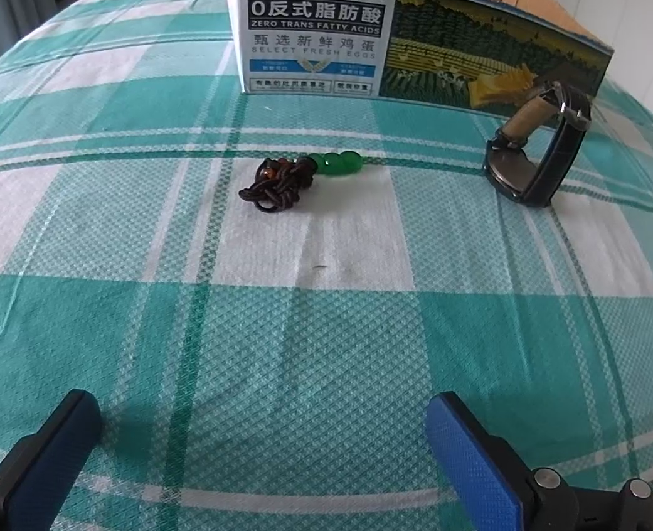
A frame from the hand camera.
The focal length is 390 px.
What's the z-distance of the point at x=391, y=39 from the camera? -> The camera is 20.1 cm from the point at x=391, y=39.
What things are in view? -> A watch, a dark knotted cord with green beads, a printed box, a checked cloth and two gripper fingers are in view.
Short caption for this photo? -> Gripper facing items on checked cloth
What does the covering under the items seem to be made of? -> It seems to be made of woven fabric.
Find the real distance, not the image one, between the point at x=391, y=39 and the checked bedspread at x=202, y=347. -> My estimate is 19.8 cm.
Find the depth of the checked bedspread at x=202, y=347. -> About 11.7 cm from the camera.
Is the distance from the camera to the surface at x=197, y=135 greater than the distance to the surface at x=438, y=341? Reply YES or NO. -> YES.
